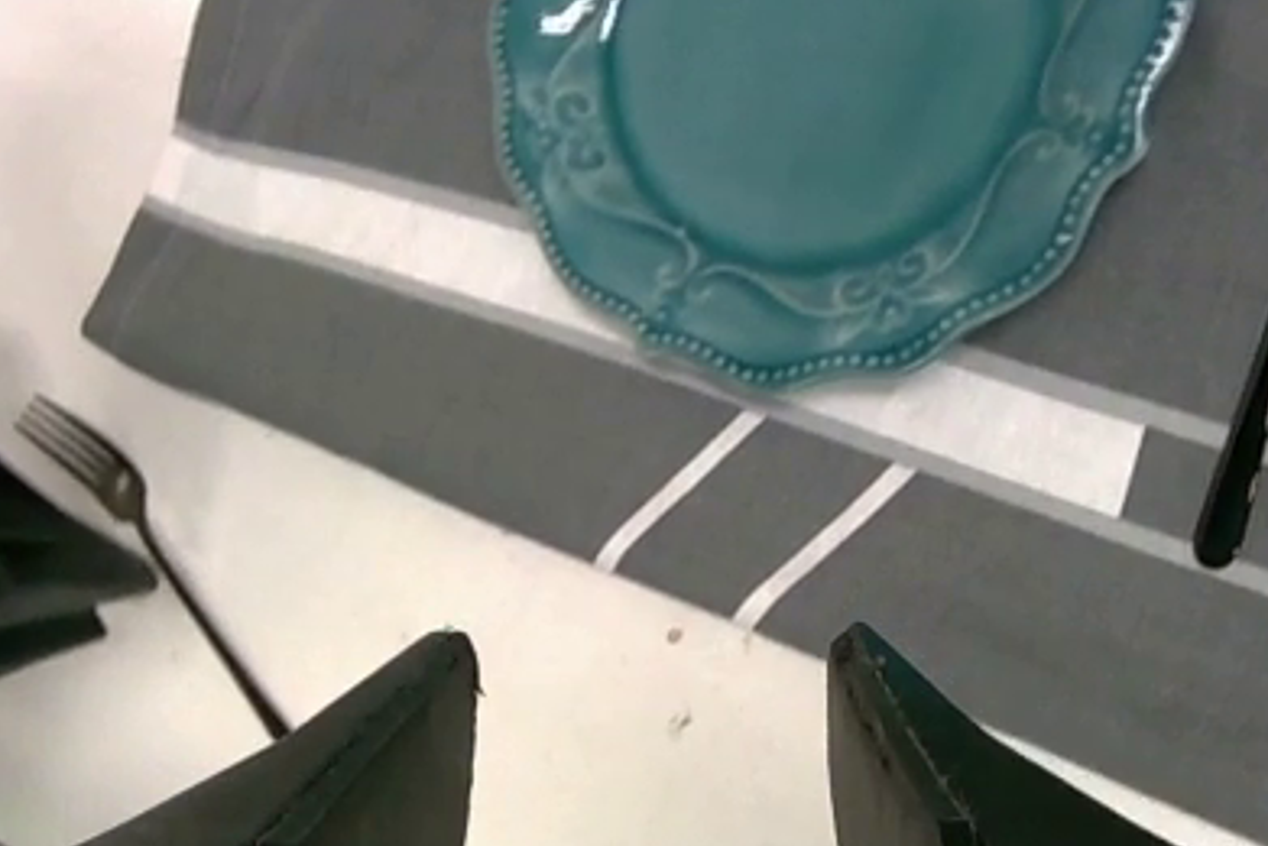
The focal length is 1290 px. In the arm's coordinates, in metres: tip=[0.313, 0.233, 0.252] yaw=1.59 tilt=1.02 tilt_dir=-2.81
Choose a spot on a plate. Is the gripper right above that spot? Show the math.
Plate: pixel (841, 14)
Where the gripper would land: (1051, 606)
Offset right in the picture ~ -0.051 m
Offset up in the picture ~ 0.169 m
Picture right, in the arm's axes = (cos(yaw), sin(yaw)) = (cos(1.59), sin(1.59)) = (-0.019, 1.000)
Picture up, in the arm's axes = (-sin(yaw), cos(yaw)) = (-1.000, -0.019)
Move = offset right * picture right + offset up * picture up = -0.051 * (-0.019, 1.000) + 0.169 * (-1.000, -0.019) = (-0.168, -0.054) m
Target = tip + move = (0.313, 0.233) + (-0.168, -0.054) = (0.145, 0.179) m
Distance to move = sqrt((-0.168)**2 + (-0.054)**2) = 0.176 m
Lined up (within 0.02 m)? 0.176 >= 0.02, so no
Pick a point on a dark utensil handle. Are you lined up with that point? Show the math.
Dark utensil handle: pixel (1230, 494)
Where the gripper would land: (1051, 606)
Offset right in the picture ~ 0.046 m
Offset up in the picture ~ 0.028 m
Picture right, in the arm's axes = (cos(yaw), sin(yaw)) = (cos(1.59), sin(1.59)) = (-0.019, 1.000)
Picture up, in the arm's axes = (-sin(yaw), cos(yaw)) = (-1.000, -0.019)
Move = offset right * picture right + offset up * picture up = 0.046 * (-0.019, 1.000) + 0.028 * (-1.000, -0.019) = (-0.029, 0.045) m
Target = tip + move = (0.313, 0.233) + (-0.029, 0.045) = (0.284, 0.278) m
Distance to move = sqrt((-0.029)**2 + 0.045**2) = 0.054 m
Lined up (within 0.02 m)? 0.054 >= 0.02, so no
